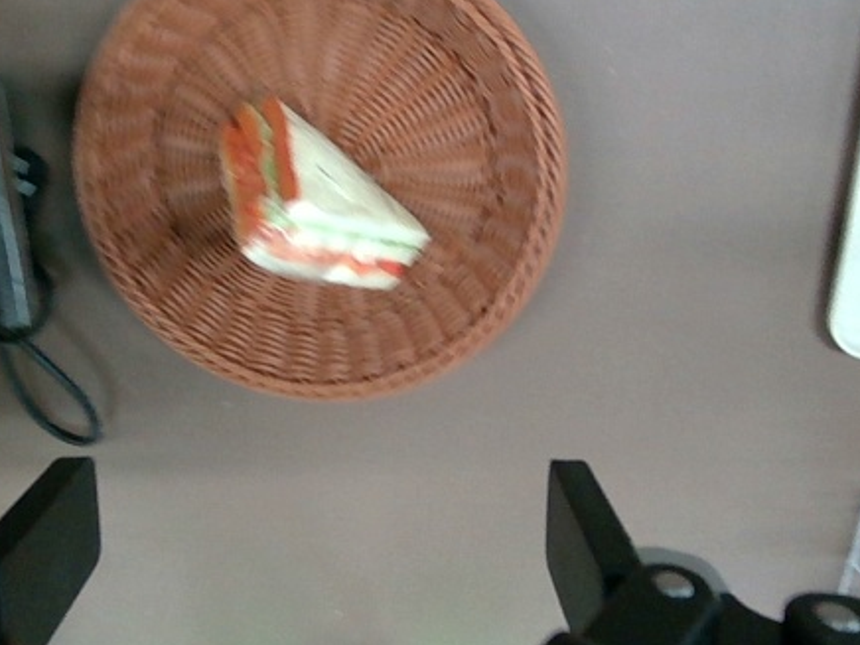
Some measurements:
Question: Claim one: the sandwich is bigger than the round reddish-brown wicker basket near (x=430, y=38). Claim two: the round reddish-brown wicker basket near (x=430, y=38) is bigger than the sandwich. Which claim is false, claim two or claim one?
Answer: claim one

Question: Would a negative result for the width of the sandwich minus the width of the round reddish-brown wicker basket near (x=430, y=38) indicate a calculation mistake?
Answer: no

